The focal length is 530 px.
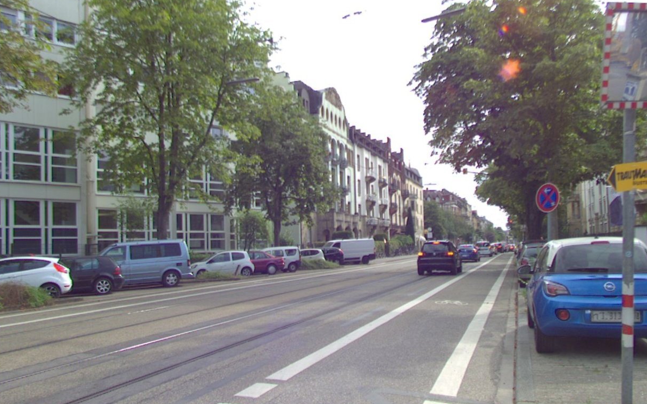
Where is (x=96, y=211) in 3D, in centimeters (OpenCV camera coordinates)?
(-1415, 62, 3258)

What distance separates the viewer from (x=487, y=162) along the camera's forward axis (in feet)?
124

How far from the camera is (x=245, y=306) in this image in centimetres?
1631

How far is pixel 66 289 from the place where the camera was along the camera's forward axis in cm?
1632

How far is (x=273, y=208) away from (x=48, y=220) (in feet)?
53.7

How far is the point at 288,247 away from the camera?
159 feet

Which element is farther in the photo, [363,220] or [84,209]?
[363,220]

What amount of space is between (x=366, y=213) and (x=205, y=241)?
4129 cm

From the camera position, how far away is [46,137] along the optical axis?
27.4 metres

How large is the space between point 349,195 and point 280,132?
39.4 meters

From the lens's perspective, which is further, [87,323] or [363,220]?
[363,220]

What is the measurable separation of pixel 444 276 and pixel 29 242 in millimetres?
20576

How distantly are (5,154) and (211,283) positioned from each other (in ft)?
39.6

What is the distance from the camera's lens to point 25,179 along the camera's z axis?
1205 inches

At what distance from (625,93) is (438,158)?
33.6m

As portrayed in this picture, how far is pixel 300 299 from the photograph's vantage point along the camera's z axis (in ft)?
60.3

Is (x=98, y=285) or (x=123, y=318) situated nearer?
(x=123, y=318)

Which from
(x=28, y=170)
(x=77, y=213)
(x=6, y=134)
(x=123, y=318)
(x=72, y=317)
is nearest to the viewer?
(x=123, y=318)

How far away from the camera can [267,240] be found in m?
44.0

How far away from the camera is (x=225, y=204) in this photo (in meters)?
34.1

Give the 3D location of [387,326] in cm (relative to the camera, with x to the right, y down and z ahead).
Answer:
(131, 251, 1087)

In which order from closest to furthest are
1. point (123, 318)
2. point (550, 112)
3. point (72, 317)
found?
point (550, 112), point (123, 318), point (72, 317)

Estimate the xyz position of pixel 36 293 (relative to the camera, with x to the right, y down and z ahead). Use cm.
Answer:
(-875, 271, 1584)
